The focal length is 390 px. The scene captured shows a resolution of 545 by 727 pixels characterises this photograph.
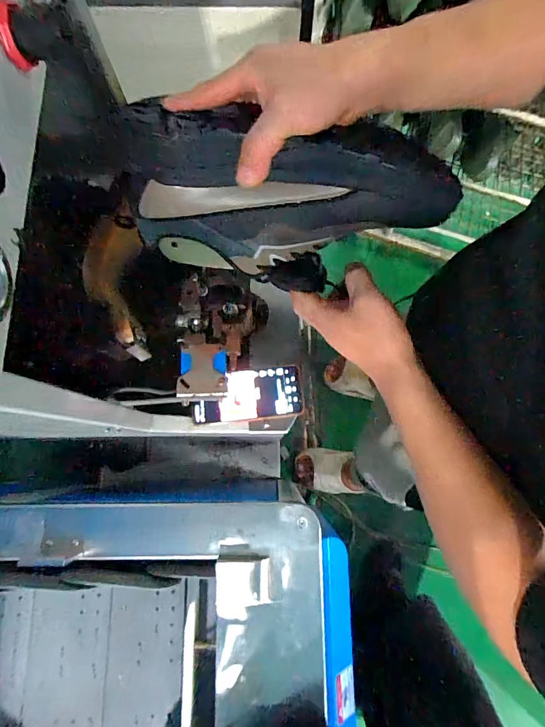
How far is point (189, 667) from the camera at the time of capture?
61.1cm

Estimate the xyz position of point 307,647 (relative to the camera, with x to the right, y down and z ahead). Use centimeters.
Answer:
(5.4, 44.1, 61.4)

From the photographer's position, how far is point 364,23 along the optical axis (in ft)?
2.534

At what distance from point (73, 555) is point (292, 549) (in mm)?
340

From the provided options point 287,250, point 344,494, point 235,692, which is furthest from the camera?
point 344,494

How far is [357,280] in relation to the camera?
14.82 inches

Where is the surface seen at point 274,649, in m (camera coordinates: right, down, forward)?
(0.002, 0.435, 0.601)

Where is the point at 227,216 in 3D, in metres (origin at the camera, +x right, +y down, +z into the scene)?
(-0.043, -0.140, 0.374)

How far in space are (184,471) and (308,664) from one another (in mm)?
637

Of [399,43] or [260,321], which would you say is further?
[260,321]

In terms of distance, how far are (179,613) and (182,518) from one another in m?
0.184

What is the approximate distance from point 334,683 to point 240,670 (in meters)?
0.170

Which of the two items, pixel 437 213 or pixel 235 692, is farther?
pixel 235 692

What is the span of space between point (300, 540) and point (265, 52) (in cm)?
61.0

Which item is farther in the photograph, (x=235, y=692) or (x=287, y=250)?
(x=235, y=692)

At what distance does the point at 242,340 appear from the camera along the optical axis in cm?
59.2

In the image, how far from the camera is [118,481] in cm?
106.9

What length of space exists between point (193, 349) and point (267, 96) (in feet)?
0.836

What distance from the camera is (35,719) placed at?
626 mm

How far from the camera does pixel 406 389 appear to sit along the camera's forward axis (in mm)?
350

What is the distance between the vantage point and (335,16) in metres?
0.758

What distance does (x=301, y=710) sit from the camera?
652mm

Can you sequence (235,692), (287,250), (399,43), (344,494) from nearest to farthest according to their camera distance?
1. (399,43)
2. (287,250)
3. (235,692)
4. (344,494)
